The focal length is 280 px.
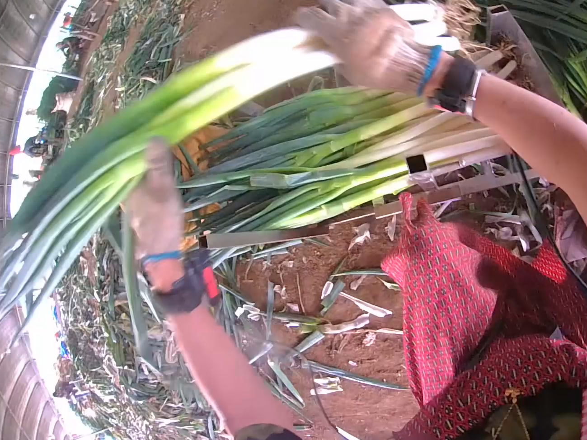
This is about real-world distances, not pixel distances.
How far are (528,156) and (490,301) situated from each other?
27.3cm

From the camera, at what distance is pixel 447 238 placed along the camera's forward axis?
0.369m

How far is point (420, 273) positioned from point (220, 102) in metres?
0.346

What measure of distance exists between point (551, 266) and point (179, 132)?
0.740m

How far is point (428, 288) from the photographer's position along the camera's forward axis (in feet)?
1.205

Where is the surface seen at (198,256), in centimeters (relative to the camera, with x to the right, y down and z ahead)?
(-12.0, 4.6, 33.5)

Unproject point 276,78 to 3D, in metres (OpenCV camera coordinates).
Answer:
(-0.020, -0.138, 0.247)

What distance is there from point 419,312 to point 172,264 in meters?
0.353

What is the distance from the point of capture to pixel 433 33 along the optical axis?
280 mm

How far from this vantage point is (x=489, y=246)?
0.541 metres

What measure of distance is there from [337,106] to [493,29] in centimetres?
40.4

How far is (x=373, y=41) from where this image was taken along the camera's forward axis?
21.3 centimetres

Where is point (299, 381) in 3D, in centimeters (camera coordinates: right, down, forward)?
(0.4, 68.3, 104.0)

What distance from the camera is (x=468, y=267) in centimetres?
37.3

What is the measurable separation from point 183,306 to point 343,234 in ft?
2.389

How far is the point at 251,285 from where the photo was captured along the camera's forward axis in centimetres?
117.6

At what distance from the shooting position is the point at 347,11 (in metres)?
0.211

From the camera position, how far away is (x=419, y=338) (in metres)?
0.392
